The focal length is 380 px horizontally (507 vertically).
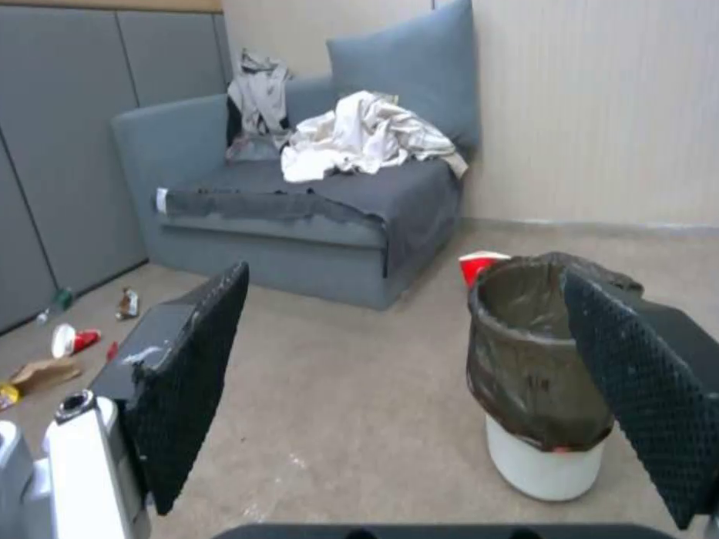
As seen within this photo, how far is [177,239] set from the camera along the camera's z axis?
1699 millimetres

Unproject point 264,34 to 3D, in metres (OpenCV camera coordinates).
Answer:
(-0.509, -0.951, 2.054)

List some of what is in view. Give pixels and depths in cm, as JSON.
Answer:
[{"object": "trash can", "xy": [539, 380], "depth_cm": 55.7}]

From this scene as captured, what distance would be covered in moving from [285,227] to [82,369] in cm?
72.0

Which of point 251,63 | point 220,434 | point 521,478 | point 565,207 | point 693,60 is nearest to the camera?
point 521,478

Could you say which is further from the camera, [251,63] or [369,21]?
[251,63]

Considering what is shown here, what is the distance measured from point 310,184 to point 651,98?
4.116 feet

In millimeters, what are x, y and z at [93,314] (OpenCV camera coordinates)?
(-1061, 136, 1508)

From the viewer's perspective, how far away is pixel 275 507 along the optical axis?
689 mm

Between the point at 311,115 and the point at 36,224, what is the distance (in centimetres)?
119.8

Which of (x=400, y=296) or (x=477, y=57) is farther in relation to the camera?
(x=477, y=57)

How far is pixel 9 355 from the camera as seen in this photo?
1.335m

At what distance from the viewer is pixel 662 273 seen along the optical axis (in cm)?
118.5

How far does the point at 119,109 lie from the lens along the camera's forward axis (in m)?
1.726

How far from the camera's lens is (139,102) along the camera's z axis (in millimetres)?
1798

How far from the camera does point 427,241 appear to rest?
4.397 ft

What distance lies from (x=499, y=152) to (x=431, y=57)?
436 mm

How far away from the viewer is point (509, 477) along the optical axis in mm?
664
